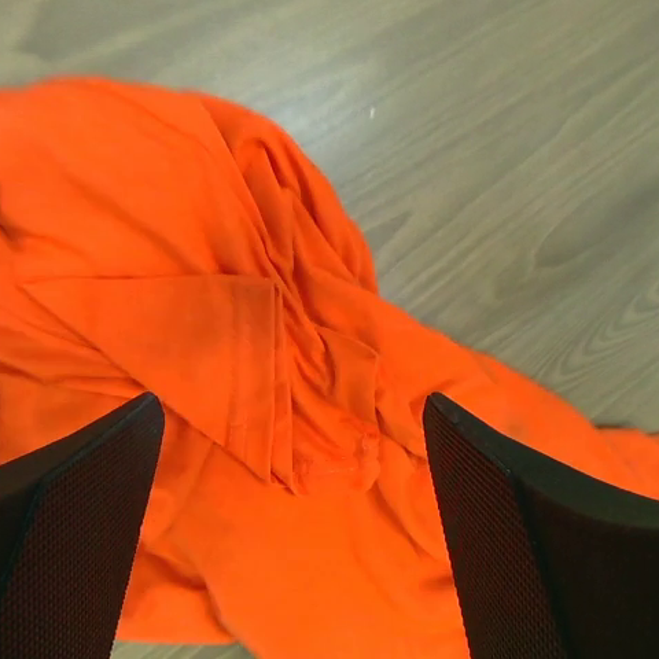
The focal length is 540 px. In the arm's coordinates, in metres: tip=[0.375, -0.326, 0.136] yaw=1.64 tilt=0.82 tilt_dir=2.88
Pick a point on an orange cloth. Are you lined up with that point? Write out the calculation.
Orange cloth: pixel (139, 239)
Going straight down, the gripper lands at: (230, 357)
Gap right in the image ~ -0.035 m
Gap up in the image ~ 0.051 m
Image right, in the arm's axes = (cos(yaw), sin(yaw)) = (cos(1.64), sin(1.64)) = (-0.069, 0.998)
Image up, in the arm's axes = (-sin(yaw), cos(yaw)) = (-0.998, -0.069)
Move = gap right * image right + gap up * image up = -0.035 * (-0.069, 0.998) + 0.051 * (-0.998, -0.069) = (-0.048, -0.038) m
New position = tip + move = (0.375, -0.326) + (-0.048, -0.038) = (0.327, -0.364) m
Distance to move = sqrt((-0.048)**2 + (-0.038)**2) = 0.061 m
Lined up (within 0.02 m)? 0.061 >= 0.02, so no
